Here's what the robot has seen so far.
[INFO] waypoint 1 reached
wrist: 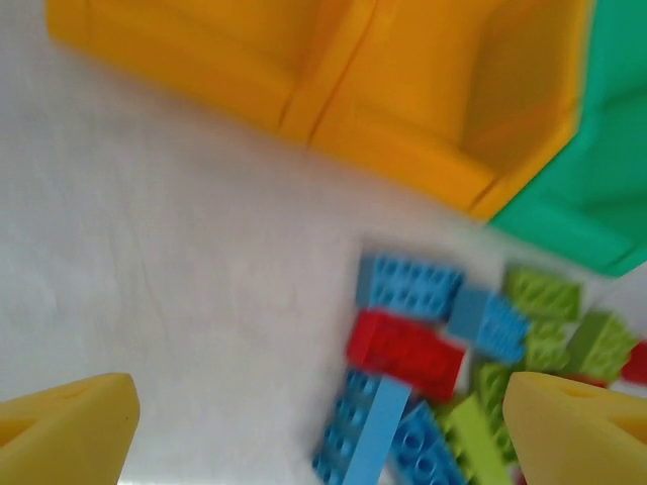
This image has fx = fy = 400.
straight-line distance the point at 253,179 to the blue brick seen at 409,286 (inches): 4
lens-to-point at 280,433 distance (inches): 8
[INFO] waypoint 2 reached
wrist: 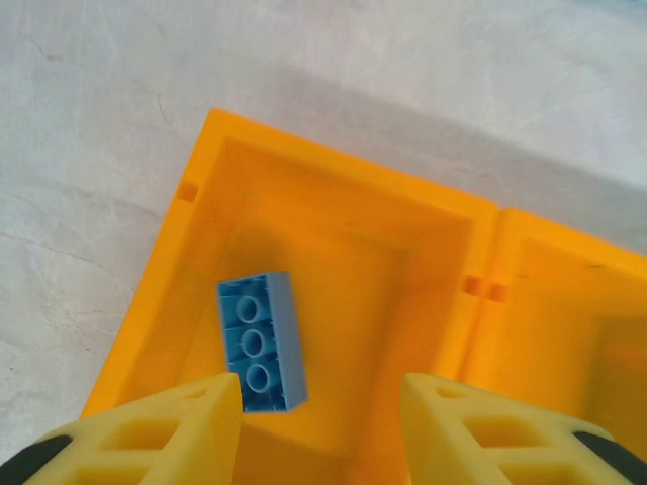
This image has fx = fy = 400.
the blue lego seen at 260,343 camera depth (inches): 7
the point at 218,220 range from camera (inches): 7
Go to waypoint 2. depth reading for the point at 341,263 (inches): 9
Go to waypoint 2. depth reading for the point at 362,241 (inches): 9
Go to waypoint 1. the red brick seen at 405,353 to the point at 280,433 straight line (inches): 3
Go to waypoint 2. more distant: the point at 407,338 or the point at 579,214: point at 579,214
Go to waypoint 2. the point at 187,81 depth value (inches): 9
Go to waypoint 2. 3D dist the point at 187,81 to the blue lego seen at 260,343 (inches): 6
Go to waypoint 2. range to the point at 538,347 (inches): 9
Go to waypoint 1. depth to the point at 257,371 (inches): 8
